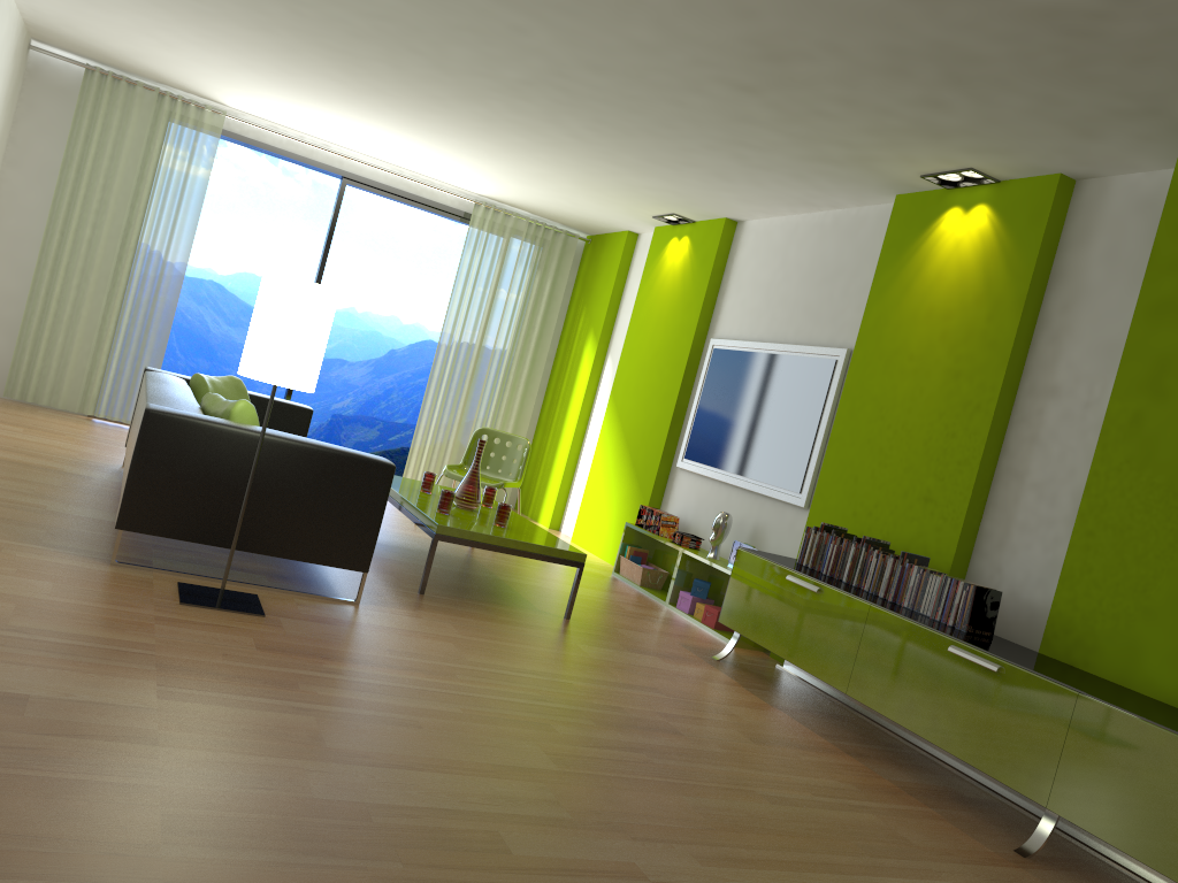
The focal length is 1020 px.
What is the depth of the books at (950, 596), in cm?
432.0
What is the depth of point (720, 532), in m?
6.239
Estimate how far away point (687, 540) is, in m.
6.534
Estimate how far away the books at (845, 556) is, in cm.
495.3
